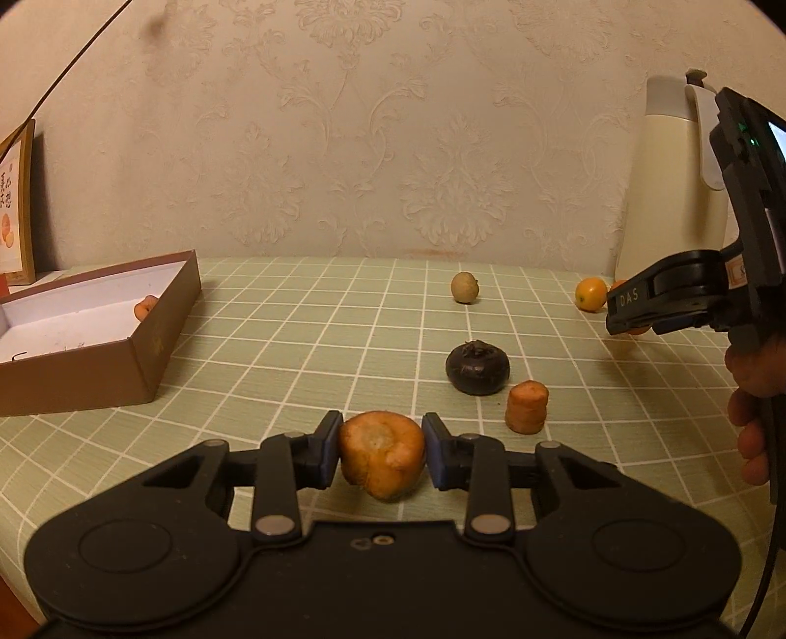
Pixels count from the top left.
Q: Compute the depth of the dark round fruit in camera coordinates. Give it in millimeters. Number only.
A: 205
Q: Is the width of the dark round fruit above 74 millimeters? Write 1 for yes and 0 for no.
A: 0
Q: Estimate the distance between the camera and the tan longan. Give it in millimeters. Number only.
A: 316
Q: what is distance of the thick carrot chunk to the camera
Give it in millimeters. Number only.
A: 124
